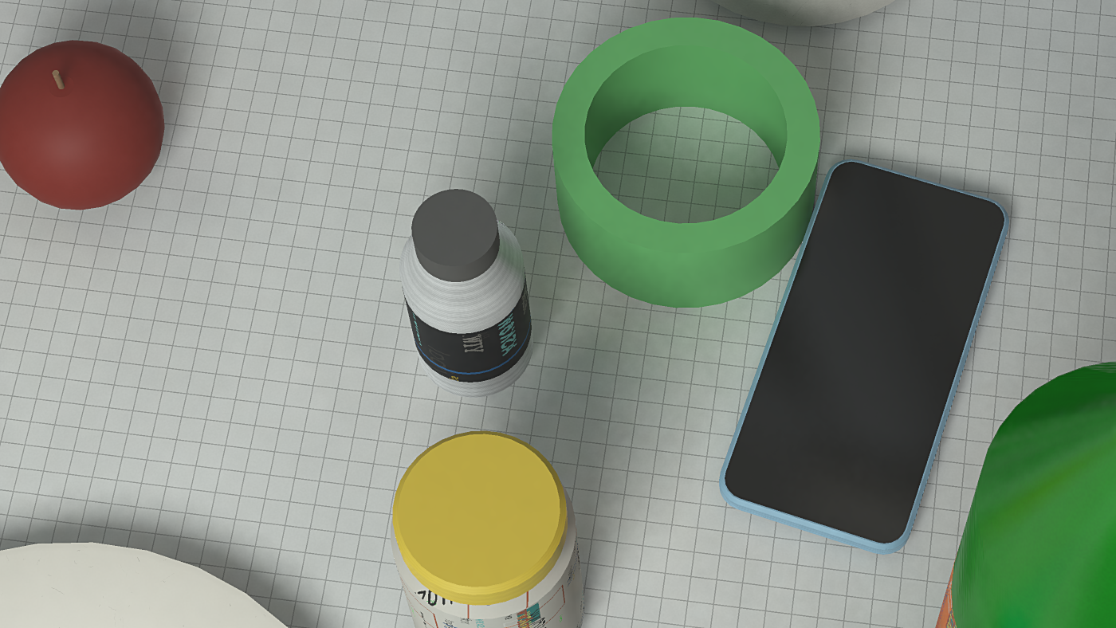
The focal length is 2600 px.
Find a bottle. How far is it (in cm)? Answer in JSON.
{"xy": [466, 296], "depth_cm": 91.3}
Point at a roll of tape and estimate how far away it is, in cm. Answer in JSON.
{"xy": [697, 80], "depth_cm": 101.2}
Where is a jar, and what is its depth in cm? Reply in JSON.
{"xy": [486, 537], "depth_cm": 84.7}
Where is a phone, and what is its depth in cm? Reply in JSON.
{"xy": [865, 356], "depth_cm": 97.5}
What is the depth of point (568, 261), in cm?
100.6
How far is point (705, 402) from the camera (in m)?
0.98
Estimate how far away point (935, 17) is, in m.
1.04
